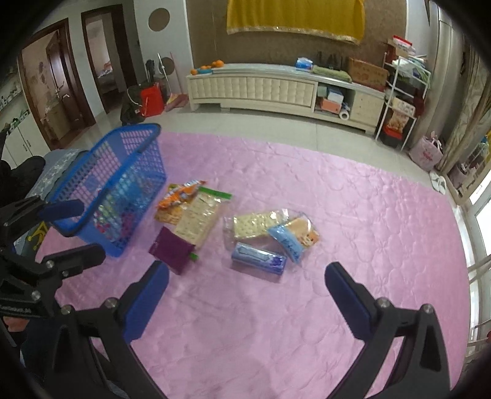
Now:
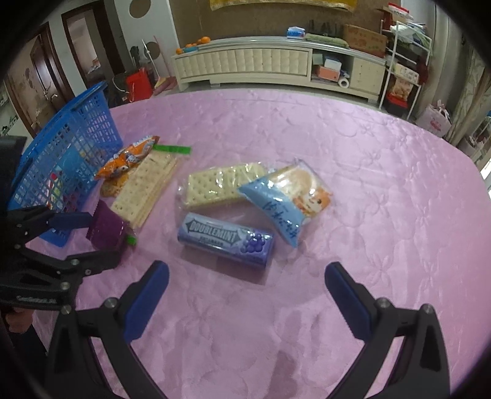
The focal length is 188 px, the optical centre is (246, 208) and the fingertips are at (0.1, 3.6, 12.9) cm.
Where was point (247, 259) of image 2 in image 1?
[272, 269]
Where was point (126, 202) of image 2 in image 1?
[186, 230]
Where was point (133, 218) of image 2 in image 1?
[195, 242]
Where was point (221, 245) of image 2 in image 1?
[258, 261]
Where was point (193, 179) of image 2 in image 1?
[237, 220]
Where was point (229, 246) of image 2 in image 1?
[263, 262]
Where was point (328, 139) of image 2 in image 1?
[322, 193]
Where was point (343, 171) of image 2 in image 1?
[329, 218]
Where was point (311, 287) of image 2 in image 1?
[306, 286]
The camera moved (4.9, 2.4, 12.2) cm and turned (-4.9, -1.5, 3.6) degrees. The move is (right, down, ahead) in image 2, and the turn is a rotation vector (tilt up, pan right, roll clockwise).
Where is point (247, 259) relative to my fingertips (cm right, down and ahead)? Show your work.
In image 1: (272, 269)
Lens distortion: too large to triangulate
Depth by eye ≈ 13.9 cm
Right of the camera = (x − centre x) × depth / focal length = (247 − 246) × 13.9 / 188 = 0.1 cm
Down from the camera = (y − centre y) × depth / focal length = (259 − 208) × 13.9 / 188 = 3.8 cm
From the fingertips = (right, down, depth) − fingertips = (0.1, 3.8, 13.9) − (0.1, 3.6, 12.9) = (0.0, 0.2, 1.0) cm
Between the fingers? maybe
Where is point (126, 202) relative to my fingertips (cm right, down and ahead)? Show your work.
In image 1: (186, 230)
Lens distortion: too large to triangulate
Depth by eye ≈ 18.7 cm
Right of the camera ≈ -14.0 cm
Down from the camera ≈ -0.7 cm
From the fingertips = (right, down, depth) − fingertips = (-14.0, -0.7, 18.7) − (0.1, 3.6, 12.9) = (-14.1, -4.3, 5.8) cm
Between the fingers? no
